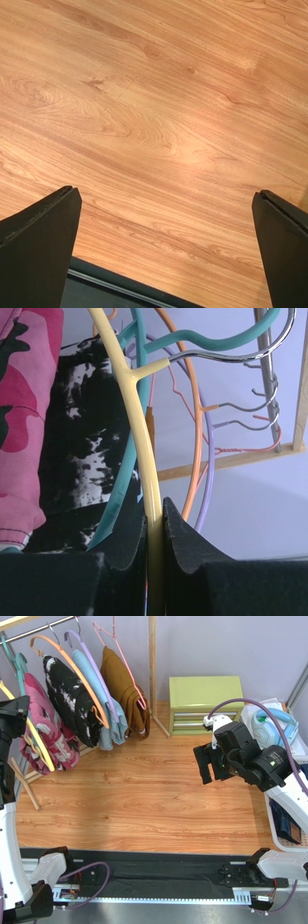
### How far from the camera would you say point (142, 70) is?
About 39.9 cm from the camera.

### What's the as-the-crow-flies distance from point (271, 290) to the wooden floor at (162, 202)?
The distance is about 30.0 cm.

### How far back from the lens is the wooden floor at (162, 202)?
Approximately 41.9 cm.

### How much distance lies between point (221, 277) and point (27, 106), point to point?
I'd say 31.4 cm.

### Work out which of point (27, 106) and point (271, 290) is closer to the camera.
Point (271, 290), by the look of it.

### Under 20 cm from the camera, point (63, 157)? Answer yes or no.
no

